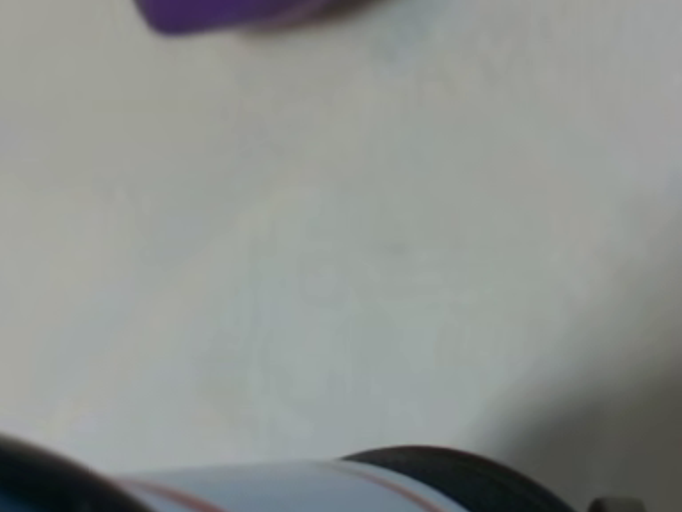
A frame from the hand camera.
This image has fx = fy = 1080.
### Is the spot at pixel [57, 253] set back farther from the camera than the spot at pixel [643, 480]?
yep

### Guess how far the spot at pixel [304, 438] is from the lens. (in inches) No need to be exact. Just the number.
9

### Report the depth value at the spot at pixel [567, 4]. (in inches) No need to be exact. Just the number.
8

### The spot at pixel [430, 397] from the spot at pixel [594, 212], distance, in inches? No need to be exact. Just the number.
2

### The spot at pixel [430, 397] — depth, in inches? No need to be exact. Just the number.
8

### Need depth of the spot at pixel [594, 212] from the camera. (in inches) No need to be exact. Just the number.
8

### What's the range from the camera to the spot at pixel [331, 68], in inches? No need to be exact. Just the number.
9

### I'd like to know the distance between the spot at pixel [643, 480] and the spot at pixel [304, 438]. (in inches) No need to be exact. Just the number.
3

